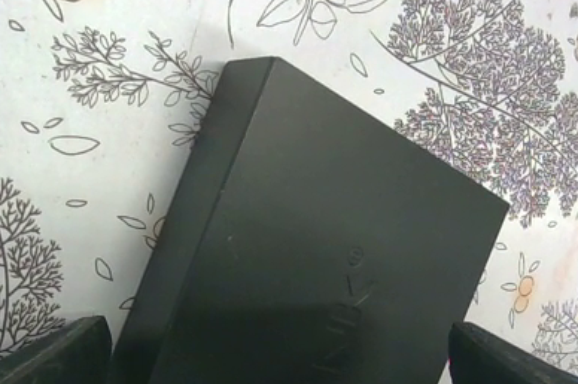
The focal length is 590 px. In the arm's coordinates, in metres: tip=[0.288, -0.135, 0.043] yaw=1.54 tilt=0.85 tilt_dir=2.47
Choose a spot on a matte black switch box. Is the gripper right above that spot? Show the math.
Matte black switch box: pixel (318, 261)
Where the gripper would land: (273, 331)
Offset right in the picture ≈ 0.013 m
Offset up in the picture ≈ 0.017 m
Picture right, in the arm's axes = (cos(yaw), sin(yaw)) = (cos(1.54), sin(1.54)) = (0.031, 1.000)
Picture up, in the arm's axes = (-sin(yaw), cos(yaw)) = (-1.000, 0.031)
Move = offset right × picture right + offset up × picture up = 0.013 × (0.031, 1.000) + 0.017 × (-1.000, 0.031) = (-0.017, 0.014) m
New position = tip + move = (0.288, -0.135) + (-0.017, 0.014) = (0.271, -0.121) m
Length of the move = √((-0.017)² + 0.014²) = 0.022 m
Lined up (within 0.02 m)? 0.022 ≥ 0.02, so no
